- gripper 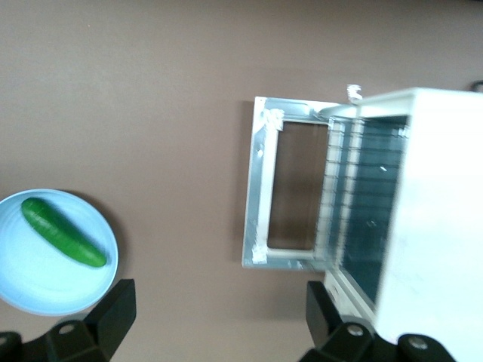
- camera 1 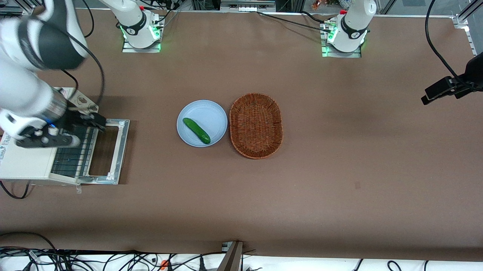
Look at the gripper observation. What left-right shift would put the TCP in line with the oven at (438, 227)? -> For the fingers to line up with the oven at (438, 227), the hand should shift 237 mm right.
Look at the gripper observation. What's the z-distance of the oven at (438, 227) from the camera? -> The oven at (438, 227) is at a depth of 340 mm.
